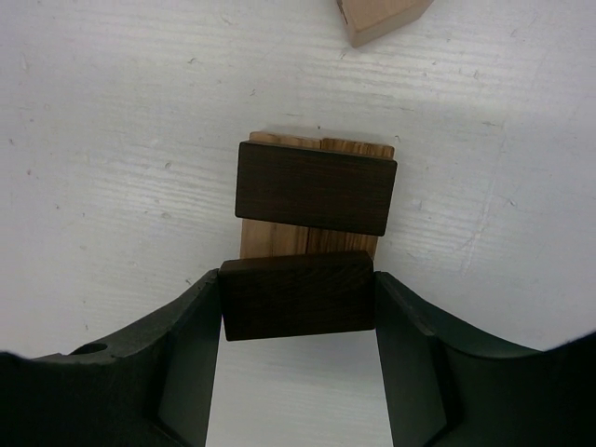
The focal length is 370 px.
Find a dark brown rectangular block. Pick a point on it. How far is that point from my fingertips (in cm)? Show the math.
Where the fingertips would meet: at (302, 273), depth ≈ 14.9 cm
Dark brown rectangular block: at (291, 185), depth ≈ 13.8 cm
Ahead = object depth - fingertip depth = 13.8 - 14.9 = -1.1 cm
Right of the fingertips ≈ -0.4 cm
Down from the fingertips ≈ -3.4 cm
Straight-line distance = √(ahead² + right² + down²) = √((-1.1)² + (-0.4)² + (-3.4)²) = 3.6 cm
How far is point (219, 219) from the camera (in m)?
0.175
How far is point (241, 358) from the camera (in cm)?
19.6
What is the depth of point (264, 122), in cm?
16.1
